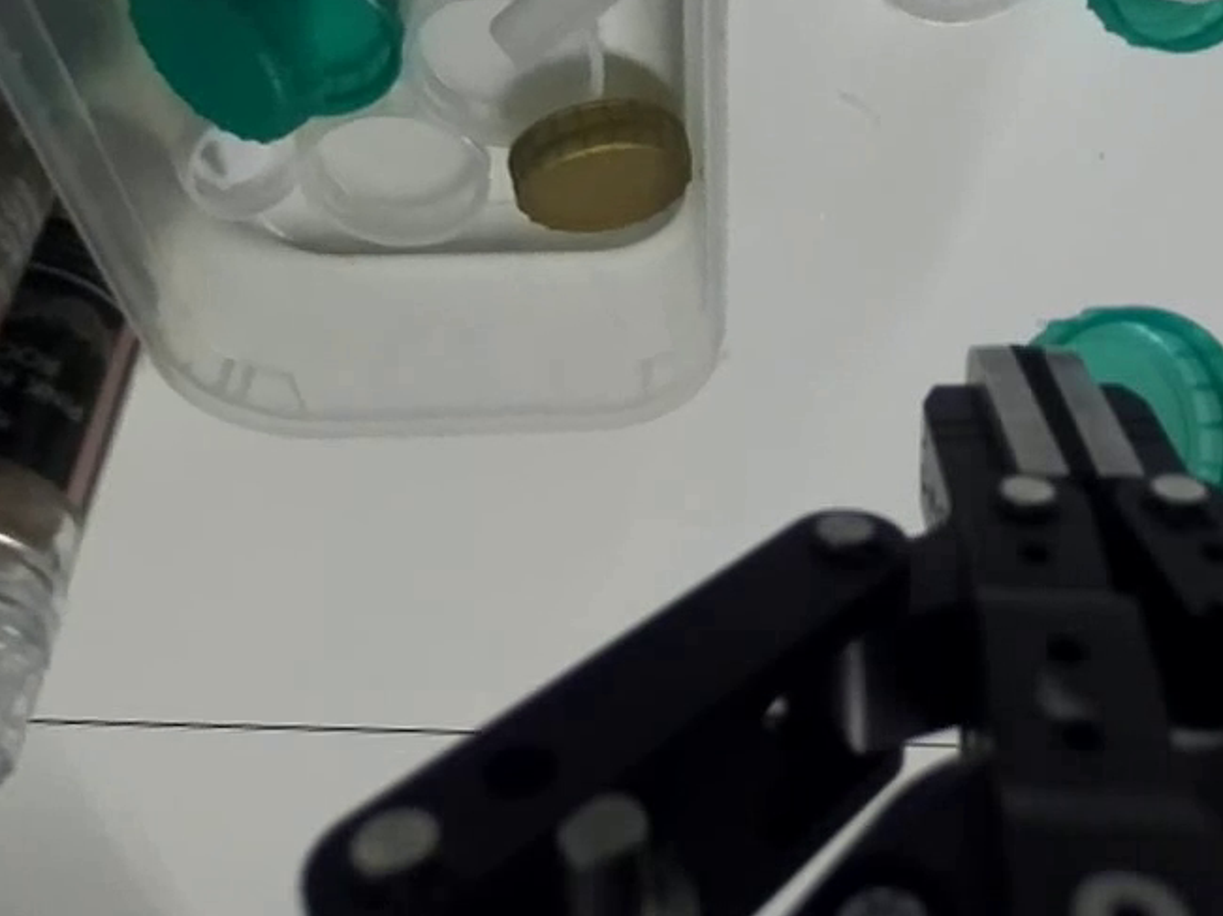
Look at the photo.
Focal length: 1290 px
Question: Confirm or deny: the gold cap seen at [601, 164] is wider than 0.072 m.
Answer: No.

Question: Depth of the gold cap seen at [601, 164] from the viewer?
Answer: 269 mm.

